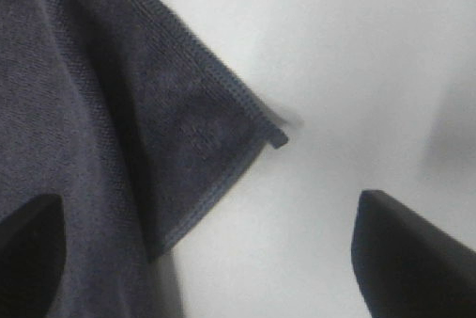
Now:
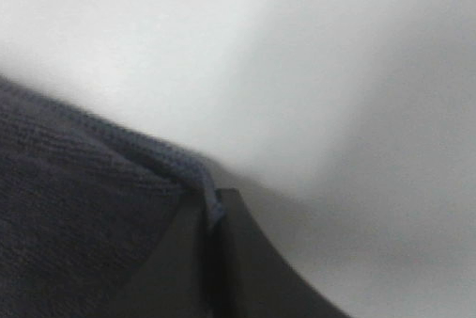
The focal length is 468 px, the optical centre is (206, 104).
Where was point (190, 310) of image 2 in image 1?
on the gripper
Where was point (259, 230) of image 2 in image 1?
on the gripper
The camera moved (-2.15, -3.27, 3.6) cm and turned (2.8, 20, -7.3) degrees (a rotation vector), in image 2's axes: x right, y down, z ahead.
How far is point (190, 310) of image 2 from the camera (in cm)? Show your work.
In image 1: it moves with the camera, so can't triangulate
Depth by eye ≈ 6.9 cm
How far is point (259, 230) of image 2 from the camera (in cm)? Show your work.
In image 1: it moves with the camera, so can't triangulate
Depth by eye ≈ 9.6 cm
